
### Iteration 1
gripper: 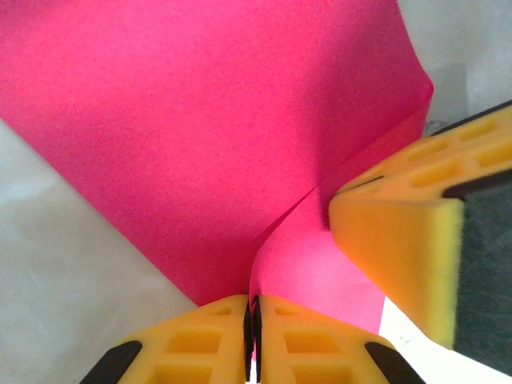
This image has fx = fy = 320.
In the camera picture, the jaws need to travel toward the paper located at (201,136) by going up.

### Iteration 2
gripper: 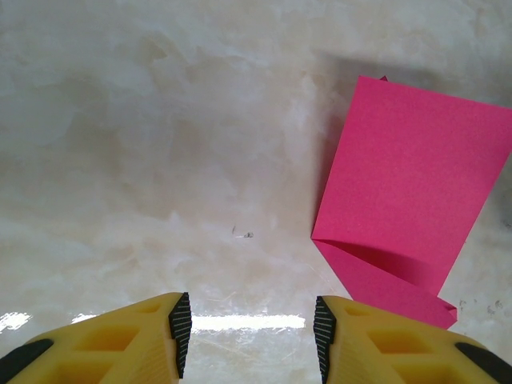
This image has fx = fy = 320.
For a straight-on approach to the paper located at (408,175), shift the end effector 9.0 centimetres to the right and 0.2 centimetres up.
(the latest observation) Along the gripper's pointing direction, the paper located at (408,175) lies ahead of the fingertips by 10.1 centimetres.
